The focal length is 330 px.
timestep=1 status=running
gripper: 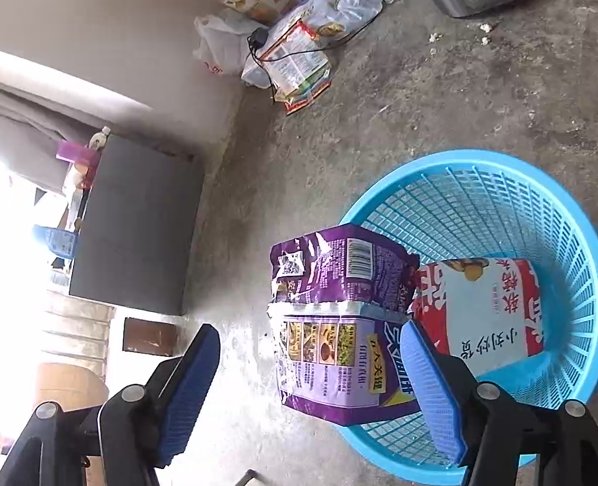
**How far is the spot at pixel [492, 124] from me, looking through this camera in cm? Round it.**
About 40 cm

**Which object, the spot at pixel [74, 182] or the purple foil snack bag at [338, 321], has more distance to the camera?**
The spot at pixel [74, 182]

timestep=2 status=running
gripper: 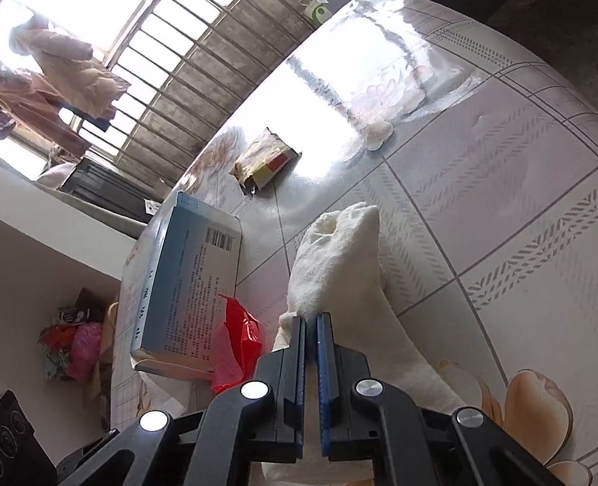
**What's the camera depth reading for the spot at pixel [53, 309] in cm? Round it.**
About 127 cm

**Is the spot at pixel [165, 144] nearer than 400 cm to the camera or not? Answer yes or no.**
Yes

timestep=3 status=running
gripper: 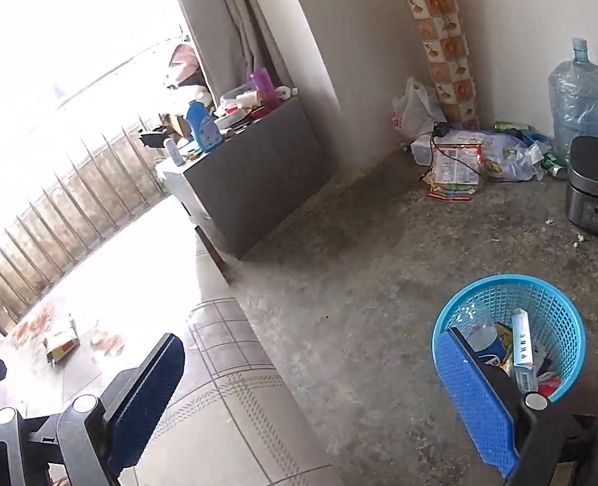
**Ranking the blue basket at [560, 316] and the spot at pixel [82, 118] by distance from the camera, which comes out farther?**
The spot at pixel [82, 118]

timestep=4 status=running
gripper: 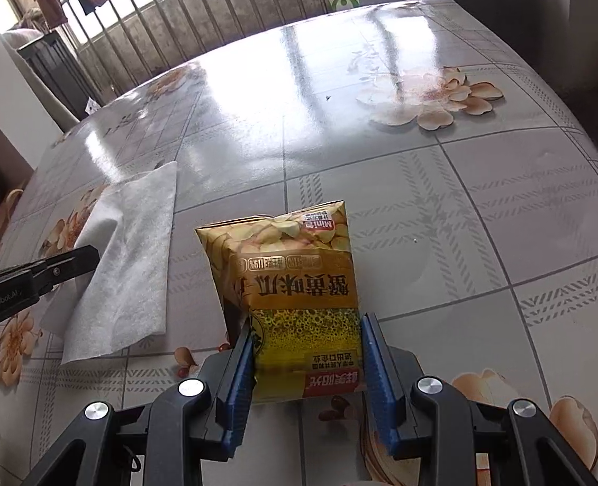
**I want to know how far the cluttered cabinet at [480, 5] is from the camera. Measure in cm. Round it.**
About 70 cm

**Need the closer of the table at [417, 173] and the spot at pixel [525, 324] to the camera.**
The spot at pixel [525, 324]

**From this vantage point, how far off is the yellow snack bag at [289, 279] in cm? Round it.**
About 12 cm

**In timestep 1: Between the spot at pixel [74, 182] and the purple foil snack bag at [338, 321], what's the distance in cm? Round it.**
About 109 cm

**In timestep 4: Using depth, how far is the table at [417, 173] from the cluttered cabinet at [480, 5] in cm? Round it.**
About 102 cm

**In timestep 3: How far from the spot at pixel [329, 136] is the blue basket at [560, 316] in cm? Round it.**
About 119 cm

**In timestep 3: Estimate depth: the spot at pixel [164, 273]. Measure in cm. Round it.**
About 38 cm

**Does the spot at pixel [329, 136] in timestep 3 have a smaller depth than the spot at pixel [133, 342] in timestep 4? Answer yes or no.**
No

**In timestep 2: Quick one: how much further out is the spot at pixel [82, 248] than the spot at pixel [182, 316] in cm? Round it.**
About 99 cm

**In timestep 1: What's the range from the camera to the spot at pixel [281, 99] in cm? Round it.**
About 85 cm

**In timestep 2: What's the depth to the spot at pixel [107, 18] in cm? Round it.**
About 163 cm

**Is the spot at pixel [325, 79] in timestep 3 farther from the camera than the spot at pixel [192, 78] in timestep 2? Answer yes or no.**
No

